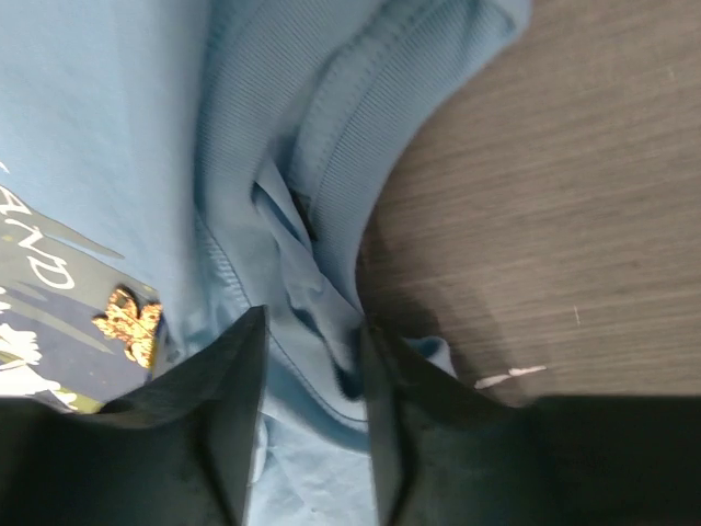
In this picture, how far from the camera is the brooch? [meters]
0.185 m

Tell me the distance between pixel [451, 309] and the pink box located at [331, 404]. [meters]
No pink box in view

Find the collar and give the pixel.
[347, 133]

